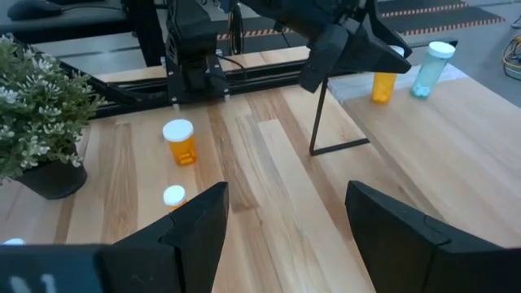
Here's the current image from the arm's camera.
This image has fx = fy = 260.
Sliding the camera sideways to centre the potted plant, which way should it move, left or right?
[1] left
[2] right
-> 1
Shifting the gripper to the camera's left: is that moving closer to the potted plant?
[1] yes
[2] no
-> 1
For a grab at the centre of this view, which way should the robot correct to get the small orange bottle seen at (177,129), left or right?
[1] left
[2] right
-> 1
